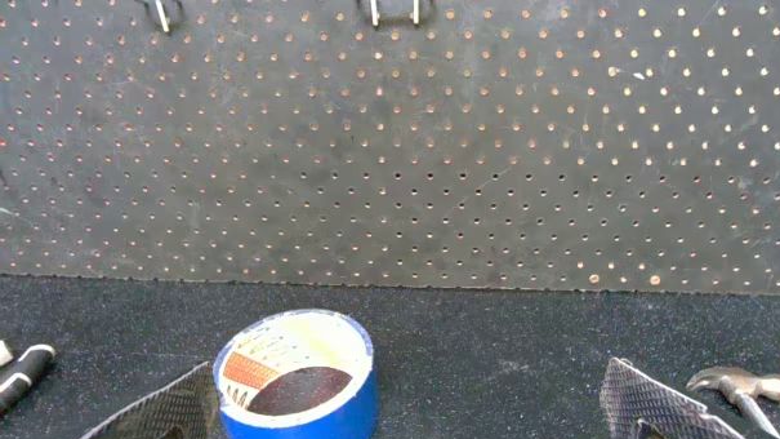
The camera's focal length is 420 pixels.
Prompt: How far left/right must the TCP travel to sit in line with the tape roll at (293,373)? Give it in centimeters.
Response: 8.5 centimeters to the left

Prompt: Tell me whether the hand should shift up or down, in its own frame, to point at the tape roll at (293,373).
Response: down

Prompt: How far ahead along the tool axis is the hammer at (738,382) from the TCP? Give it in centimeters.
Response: 12.1 centimeters

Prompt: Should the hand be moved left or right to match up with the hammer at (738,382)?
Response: right

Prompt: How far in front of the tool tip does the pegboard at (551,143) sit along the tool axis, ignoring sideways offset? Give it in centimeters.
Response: 24.5 centimeters

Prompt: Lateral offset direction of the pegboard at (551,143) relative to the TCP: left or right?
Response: right

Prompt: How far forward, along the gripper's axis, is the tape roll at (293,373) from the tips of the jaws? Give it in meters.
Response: 0.141 meters

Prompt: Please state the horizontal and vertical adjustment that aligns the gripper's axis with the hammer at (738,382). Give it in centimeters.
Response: 20.6 centimeters to the right and 13.4 centimeters down

